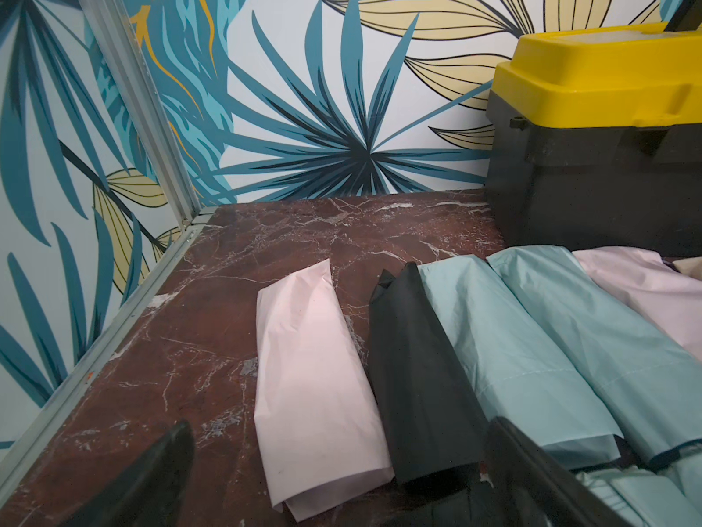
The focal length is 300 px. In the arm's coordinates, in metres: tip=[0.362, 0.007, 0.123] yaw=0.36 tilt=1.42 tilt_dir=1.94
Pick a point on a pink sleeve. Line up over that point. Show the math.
Pink sleeve: pixel (312, 378)
Going straight down, the gripper lands: below the picture
Offset right in the picture ≈ -0.025 m
Offset up in the picture ≈ 0.079 m
Picture right, in the arm's axes = (cos(yaw), sin(yaw)) = (cos(0.36), sin(0.36)) = (0.936, 0.352)
Picture up, in the arm's axes = (-sin(yaw), cos(yaw)) = (-0.352, 0.936)
Move = offset right * picture right + offset up * picture up = -0.025 * (0.936, 0.352) + 0.079 * (-0.352, 0.936) = (-0.051, 0.065) m
New position = tip + move = (0.362, 0.007) + (-0.051, 0.065) = (0.311, 0.072) m
Distance to move = sqrt((-0.051)^2 + 0.065^2) = 0.083 m
Lined up before the move (within 0.02 m)? 0.083 >= 0.02, so no
